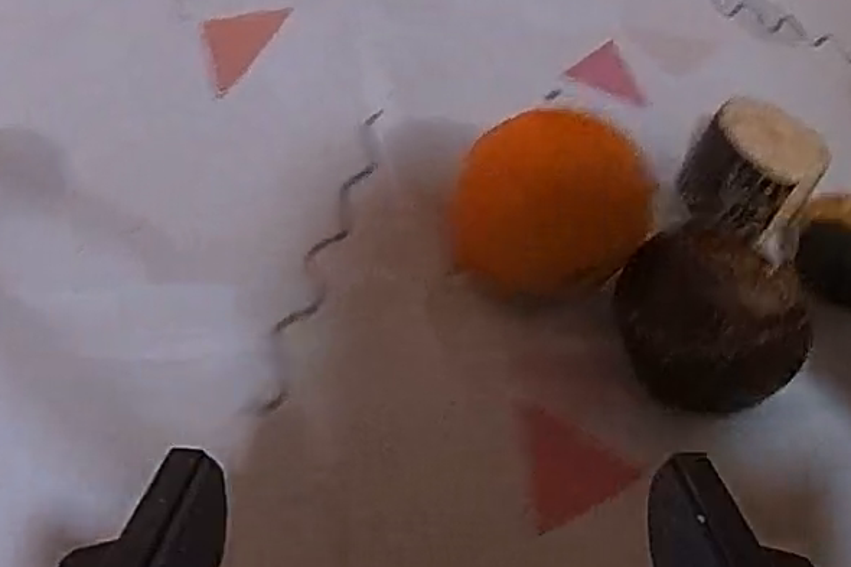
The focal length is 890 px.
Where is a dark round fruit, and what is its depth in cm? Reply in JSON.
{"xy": [710, 316], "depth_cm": 16.9}
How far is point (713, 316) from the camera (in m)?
0.169
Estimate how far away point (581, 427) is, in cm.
17.0
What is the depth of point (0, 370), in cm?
14.8
